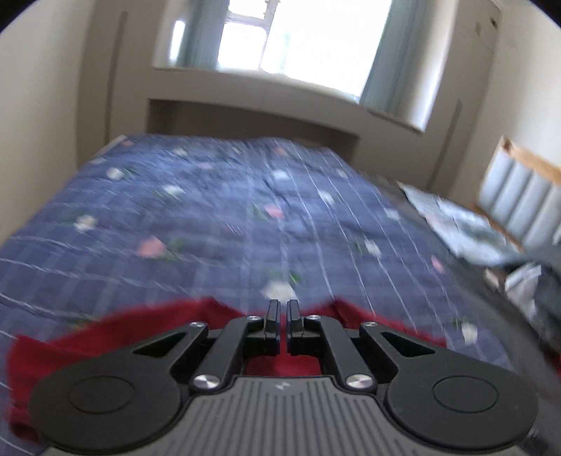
Please identify which of the red garment @ [105, 337] and the point at [170, 104] is nearest the camera. Tell me briefly.
=> It's the red garment @ [105, 337].
How far from the camera would you say the point at [284, 60] is in centimeters? Tell me briefly.
=> Close to 164.7cm.
Range to the point at [419, 253] in centimeters? Tell me briefly.
=> The depth is 56.6cm.
Length of the straight line joining the red garment @ [105, 337] and the point at [419, 253] in centimeters? Tell me briefly.
=> Just about 63.1cm.
please estimate depth for the point at [116, 173]
[centimeters] Tell me briefly.
=> Somewhere near 59.4cm.
